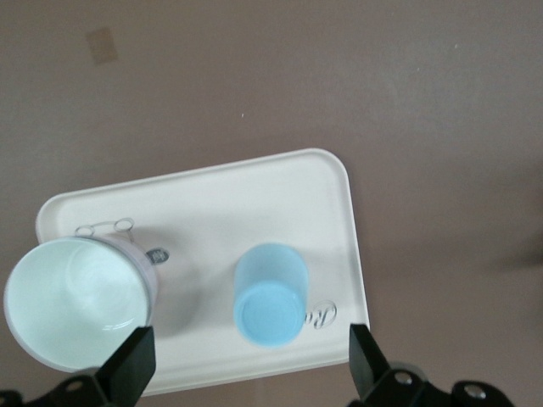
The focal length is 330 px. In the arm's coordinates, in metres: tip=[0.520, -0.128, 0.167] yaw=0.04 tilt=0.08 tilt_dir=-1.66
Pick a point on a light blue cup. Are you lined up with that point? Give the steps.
Light blue cup: at (272, 275)
Where the gripper would land: (265, 241)
Offset right in the image ~ 0.008 m
Offset up in the image ~ -0.010 m
Image right, in the arm's axes = (cos(yaw), sin(yaw)) = (cos(0.04), sin(0.04)) = (0.999, 0.040)
Image up, in the arm's axes = (-sin(yaw), cos(yaw)) = (-0.040, 0.999)
Move = offset right * image right + offset up * image up = 0.008 * (0.999, 0.040) + (-0.010) * (-0.040, 0.999) = (0.008, -0.010) m
Goal = tip + move = (0.520, -0.128) + (0.008, -0.010) = (0.528, -0.138) m
Length of the move = sqrt(0.008**2 + (-0.010)**2) = 0.013 m
Lined up (within 0.02 m)? 0.013 < 0.02, so yes
